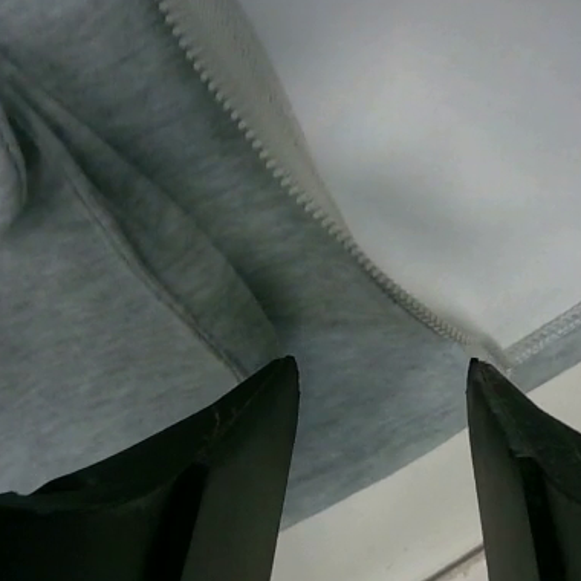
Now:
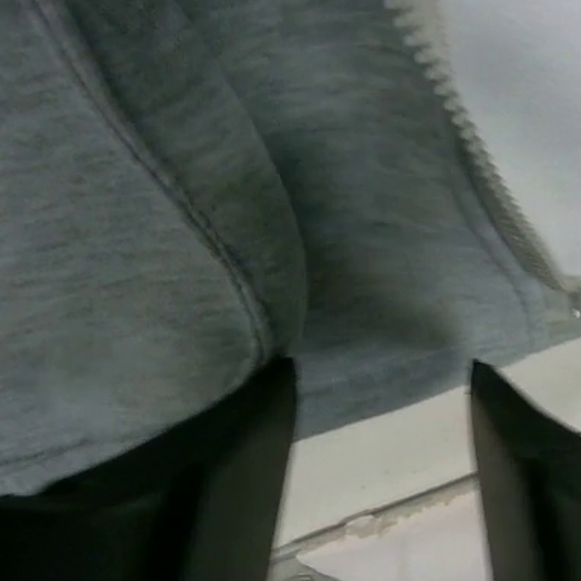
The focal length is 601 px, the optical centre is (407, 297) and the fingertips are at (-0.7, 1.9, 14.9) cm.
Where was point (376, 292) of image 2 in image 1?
[348, 376]
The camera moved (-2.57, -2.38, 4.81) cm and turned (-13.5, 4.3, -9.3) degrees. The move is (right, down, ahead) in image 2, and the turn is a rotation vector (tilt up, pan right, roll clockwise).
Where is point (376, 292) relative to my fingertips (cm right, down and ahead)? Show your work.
Same point in image 1: (348, 376)
Lens distortion: small
Corrected for the turn = (348, 376) rotated by (13.5, -4.3, 9.3) degrees = (302, 220)
Shift in x = 302 - 376 = -74 px
Pixels from centre = 302 - 407 = -105 px
Depth = (focal length * move right - pixels from centre * move ahead) / shift = (601 * (-2.57) - (-105) * 4.81) / (-74) = (-1544.57 - (-505.05)) / (-74) = -1039.52 / (-74) = 14.0 cm
Right of the camera = (x - centre x) * depth / focal length = (376 - 407) * 14.0 / 601 = -0.7 cm
Down from the camera = (y - centre y) * depth / focal length = (292 - 297) * 14.0 / 601 = -0.1 cm
Offset = (right, down, depth) - fingertips = (-0.7, -0.1, 14.0) - (-0.7, 1.9, 14.9) = (0.0, -2.0, -0.9) cm
Is that point where the fingertips would close? no
